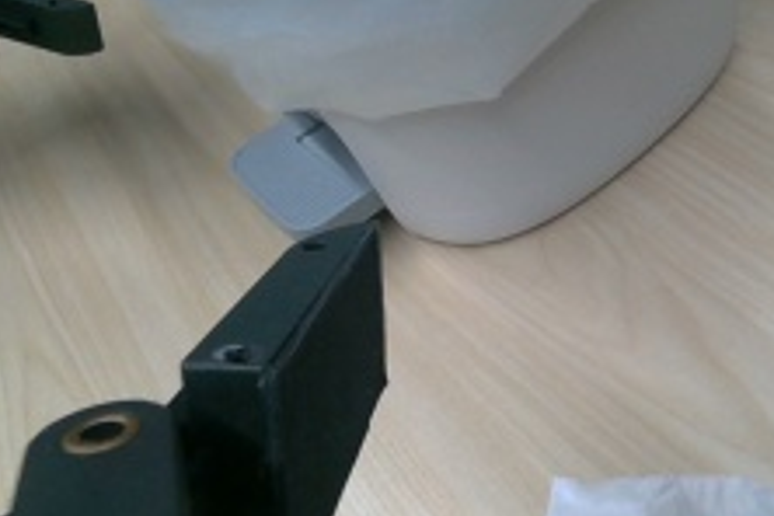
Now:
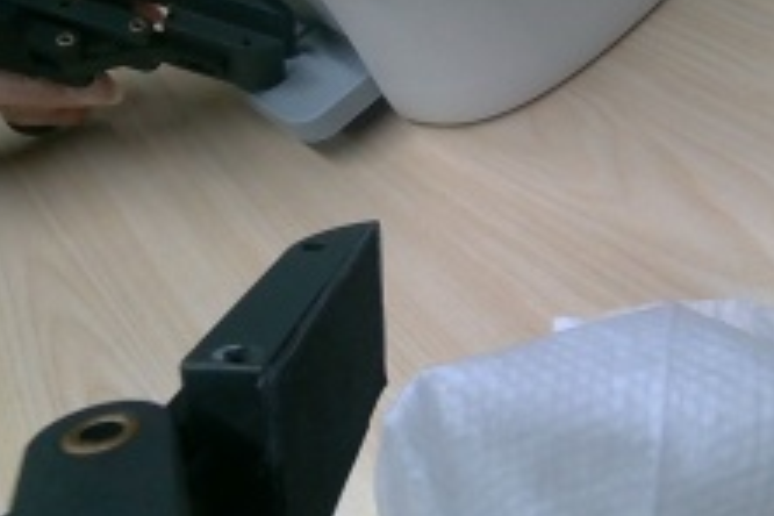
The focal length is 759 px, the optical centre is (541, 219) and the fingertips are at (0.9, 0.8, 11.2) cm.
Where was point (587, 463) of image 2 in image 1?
out of view
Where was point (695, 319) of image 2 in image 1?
out of view
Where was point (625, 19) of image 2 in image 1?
[640, 141]
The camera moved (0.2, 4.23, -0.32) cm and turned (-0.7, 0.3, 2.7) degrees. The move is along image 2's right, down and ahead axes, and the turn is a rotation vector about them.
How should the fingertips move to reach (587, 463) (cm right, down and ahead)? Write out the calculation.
In image 1: out of view, so can't triangulate
Depth ~ 14.4 cm
Right of the camera = (x - centre x) * depth / focal length = (587 - 541) * 14.4 / 759 = 0.9 cm
Down from the camera = (y - centre y) * depth / focal length = (463 - 219) * 14.4 / 759 = 4.6 cm
From the fingertips = (right, down, depth) - fingertips = (0.9, 4.6, 14.4) - (0.9, 0.8, 11.2) = (0.0, 3.8, 3.2) cm
Would closing now pinch that exact spot? no
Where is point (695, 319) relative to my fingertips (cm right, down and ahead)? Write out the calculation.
In image 1: out of view, so can't triangulate
Depth ~ 16.1 cm
Right of the camera = (x - centre x) * depth / focal length = (695 - 541) * 16.1 / 759 = 3.3 cm
Down from the camera = (y - centre y) * depth / focal length = (319 - 219) * 16.1 / 759 = 2.1 cm
From the fingertips = (right, down, depth) - fingertips = (3.3, 2.1, 16.1) - (0.9, 0.8, 11.2) = (2.4, 1.3, 4.9) cm
Would closing now pinch that exact spot? no
